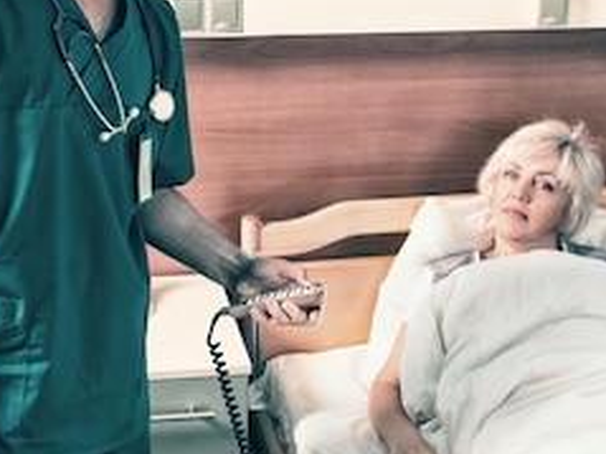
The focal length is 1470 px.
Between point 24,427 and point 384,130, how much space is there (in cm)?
104

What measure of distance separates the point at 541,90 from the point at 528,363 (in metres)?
0.66

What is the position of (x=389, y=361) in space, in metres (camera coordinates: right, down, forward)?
(0.15, 0.23, 2.49)

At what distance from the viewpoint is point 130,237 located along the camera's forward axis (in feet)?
6.96

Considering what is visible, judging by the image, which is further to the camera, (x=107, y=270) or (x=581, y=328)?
(x=581, y=328)

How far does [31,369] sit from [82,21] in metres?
0.47

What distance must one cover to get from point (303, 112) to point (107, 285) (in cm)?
79

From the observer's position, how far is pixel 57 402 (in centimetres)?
201

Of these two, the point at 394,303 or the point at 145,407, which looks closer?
the point at 145,407

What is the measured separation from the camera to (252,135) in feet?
8.90

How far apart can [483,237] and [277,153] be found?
16.5 inches

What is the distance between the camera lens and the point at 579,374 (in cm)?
234

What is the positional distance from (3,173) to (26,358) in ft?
0.83

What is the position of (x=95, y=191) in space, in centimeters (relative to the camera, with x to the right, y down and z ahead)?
(-28, -5, 198)

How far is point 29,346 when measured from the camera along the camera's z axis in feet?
6.49

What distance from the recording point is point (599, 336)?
240 centimetres

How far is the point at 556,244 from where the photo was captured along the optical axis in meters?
2.59

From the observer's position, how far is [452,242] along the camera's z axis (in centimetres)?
261

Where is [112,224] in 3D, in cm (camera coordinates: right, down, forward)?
(-26, 0, 202)

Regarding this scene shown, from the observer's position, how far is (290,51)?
8.77ft
